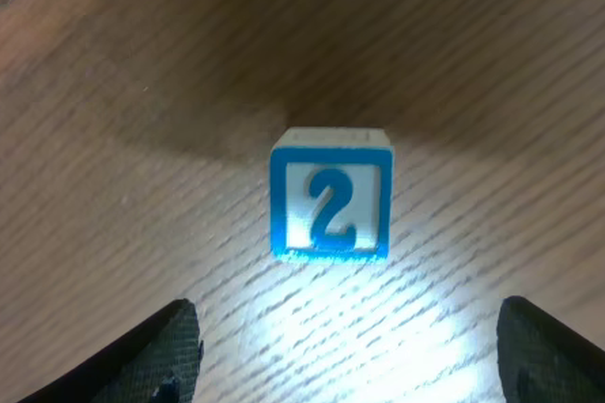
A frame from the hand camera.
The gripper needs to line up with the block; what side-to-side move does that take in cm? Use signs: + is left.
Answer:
0.2
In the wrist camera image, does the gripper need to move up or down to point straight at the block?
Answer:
up
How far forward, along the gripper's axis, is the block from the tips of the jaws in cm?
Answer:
2.3
